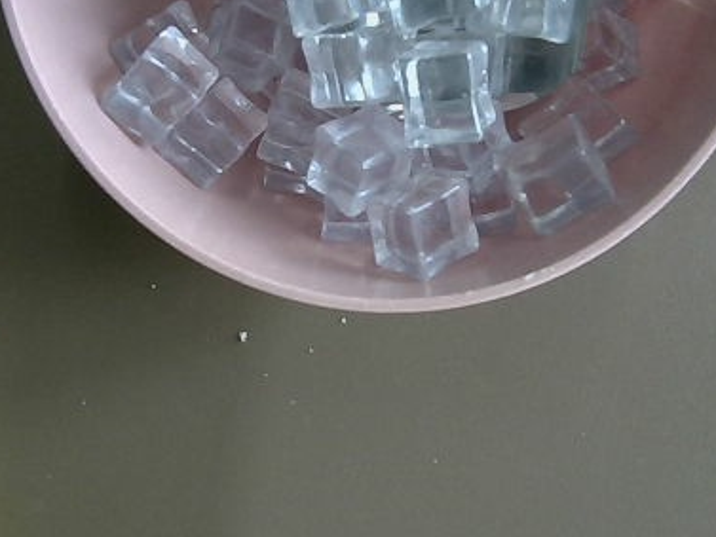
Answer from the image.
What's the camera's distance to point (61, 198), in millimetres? About 321 mm.
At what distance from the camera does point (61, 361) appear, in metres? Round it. Somewhere near 0.33 m.
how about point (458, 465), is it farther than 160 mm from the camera yep
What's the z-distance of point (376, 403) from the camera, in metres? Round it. Close to 0.33 m.
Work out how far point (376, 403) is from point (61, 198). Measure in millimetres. Somewhere around 139 mm.
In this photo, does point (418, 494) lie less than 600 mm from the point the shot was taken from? yep
